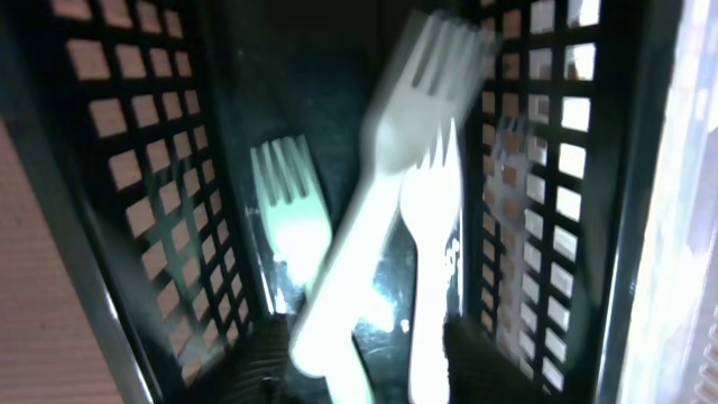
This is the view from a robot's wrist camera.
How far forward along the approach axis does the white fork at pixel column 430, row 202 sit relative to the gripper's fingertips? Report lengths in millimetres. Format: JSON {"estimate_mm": 68}
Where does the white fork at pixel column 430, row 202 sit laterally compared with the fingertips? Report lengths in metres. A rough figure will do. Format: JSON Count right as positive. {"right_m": 0.03}
